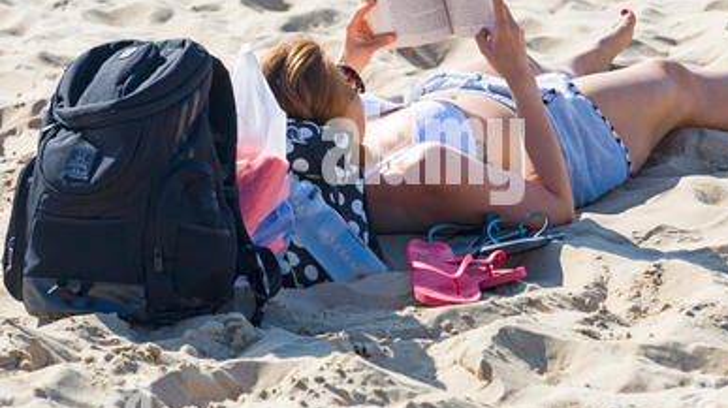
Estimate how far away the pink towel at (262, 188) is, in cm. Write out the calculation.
Edges: (245, 151), (252, 236)
Physical size ≈ 20.8 cm
Size in pixels = √((252 - 245)² + (236 - 151)²) = 85 px
Focal length ≈ 2230 px
Distance from the camera = focal length × physical size / size in pixels = 2230 × 20.8 / 85 = 545.7 cm
